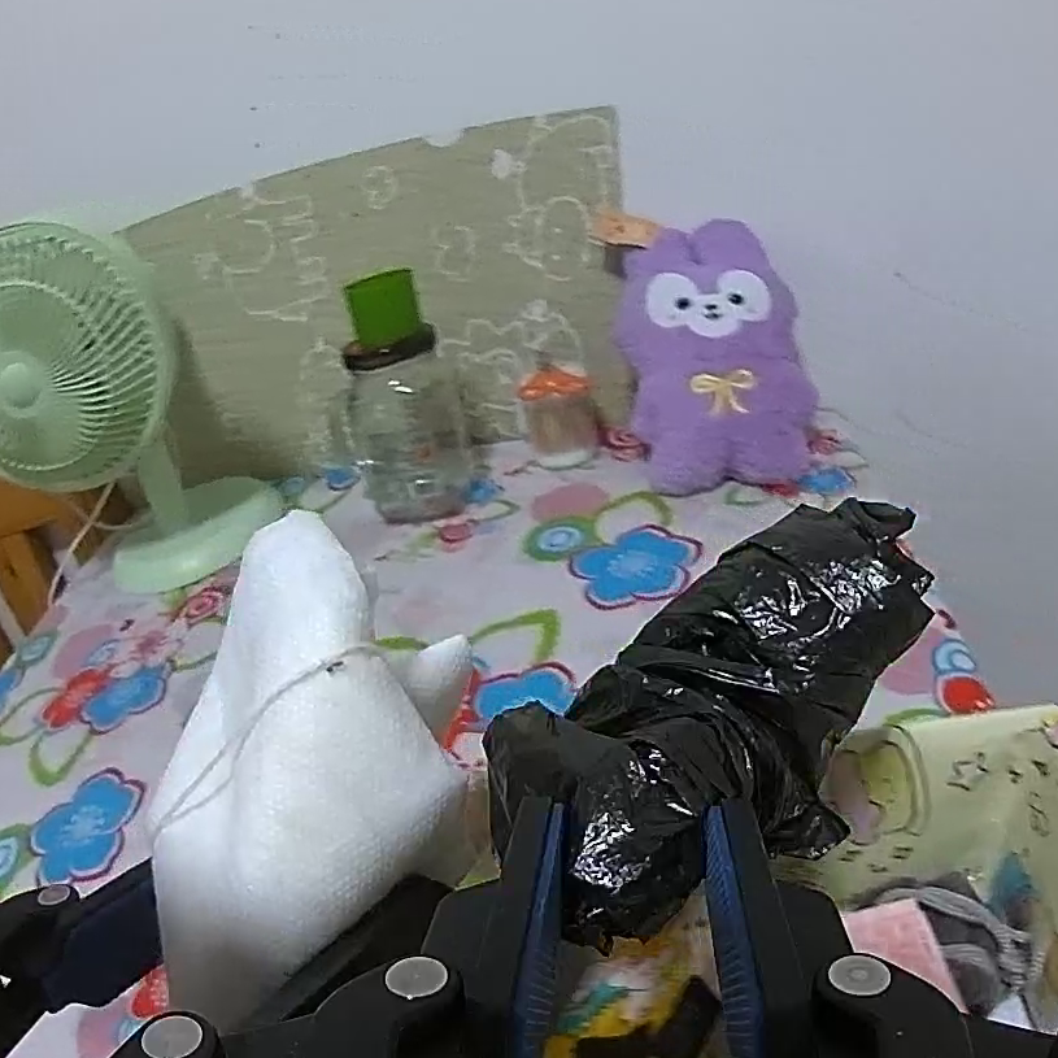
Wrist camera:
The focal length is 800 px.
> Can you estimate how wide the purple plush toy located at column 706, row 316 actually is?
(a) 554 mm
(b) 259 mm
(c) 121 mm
c
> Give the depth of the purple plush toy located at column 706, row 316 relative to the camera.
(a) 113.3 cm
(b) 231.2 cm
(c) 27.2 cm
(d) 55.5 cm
d
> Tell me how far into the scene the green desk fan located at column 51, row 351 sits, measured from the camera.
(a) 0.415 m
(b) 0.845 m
a
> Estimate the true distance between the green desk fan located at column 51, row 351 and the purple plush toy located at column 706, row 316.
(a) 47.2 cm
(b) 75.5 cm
a
